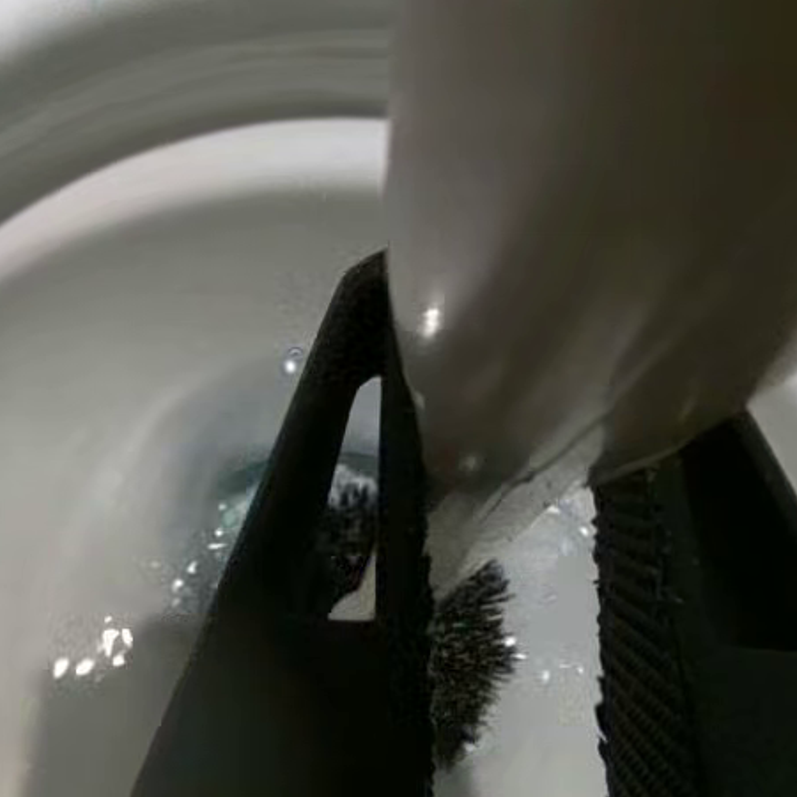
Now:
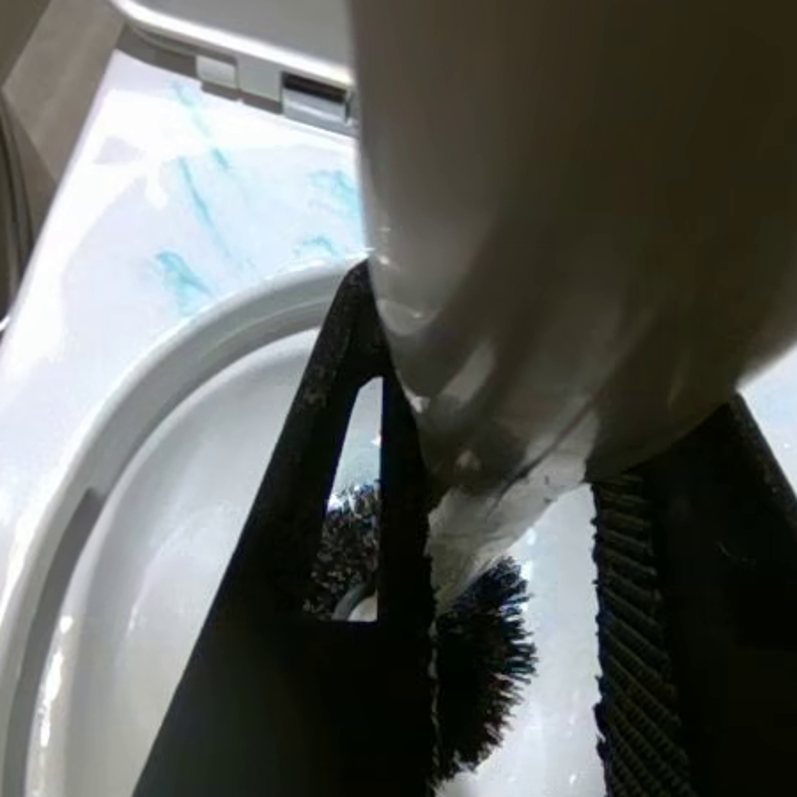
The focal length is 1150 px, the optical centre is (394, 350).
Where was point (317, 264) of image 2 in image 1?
[40, 2]
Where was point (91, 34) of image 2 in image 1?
out of view
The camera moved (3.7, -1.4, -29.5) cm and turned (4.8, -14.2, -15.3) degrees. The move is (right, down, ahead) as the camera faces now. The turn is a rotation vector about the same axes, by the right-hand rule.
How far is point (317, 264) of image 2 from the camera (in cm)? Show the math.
Same point in image 1: (40, 2)
Lens distortion: small
Corrected for the turn = (40, 2) rotated by (-4.8, 14.2, 15.3) degrees = (422, 75)
Disparity in y = 75 − 264 = -189 px
Pixels from centre = 75 − 350 = -275 px
Depth = (focal length × move down − pixels from centre × move ahead) / disparity = (1150 × (-1.4) − (-275) × (-29.5)) / (-189) = (-1610 − 8112.5) / (-189) = -9722.5 / (-189) = 51.4 cm
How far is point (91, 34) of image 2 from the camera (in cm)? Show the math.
Same point in image 1: out of view, so can't triangulate
Depth ≈ 103.2 cm
